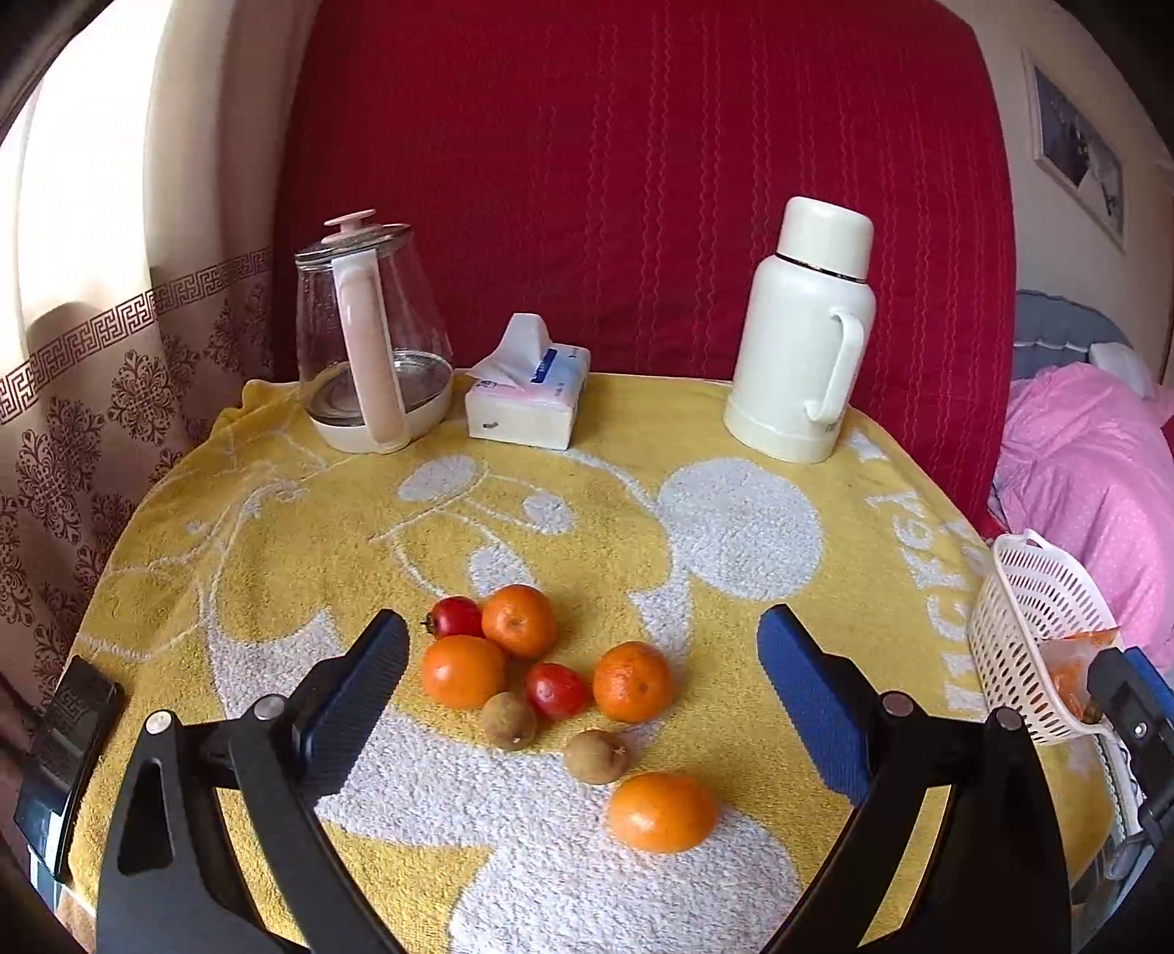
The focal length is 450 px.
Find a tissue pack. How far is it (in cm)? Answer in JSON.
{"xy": [523, 395], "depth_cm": 37.1}
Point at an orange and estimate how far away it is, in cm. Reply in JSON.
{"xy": [666, 813], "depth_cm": 14.0}
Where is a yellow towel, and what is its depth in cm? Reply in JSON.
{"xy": [254, 564], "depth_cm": 25.1}
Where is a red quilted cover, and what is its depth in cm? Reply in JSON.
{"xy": [596, 166], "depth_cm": 65.6}
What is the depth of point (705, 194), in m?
0.674
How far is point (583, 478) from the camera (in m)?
0.356
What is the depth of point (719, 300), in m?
0.745
